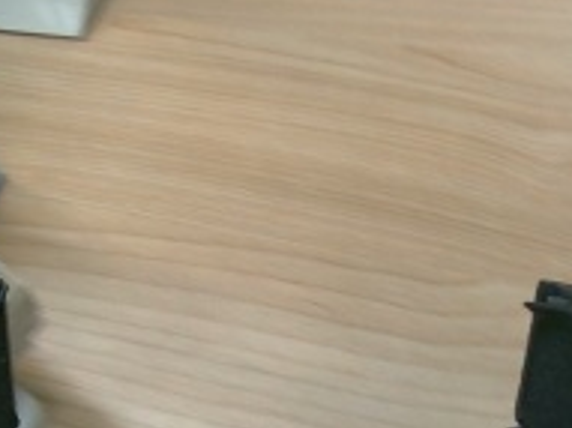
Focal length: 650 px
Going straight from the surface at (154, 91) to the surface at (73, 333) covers 9.9 cm.
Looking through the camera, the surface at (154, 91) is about 23.7 cm away.
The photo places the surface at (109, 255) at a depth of 19.3 cm.
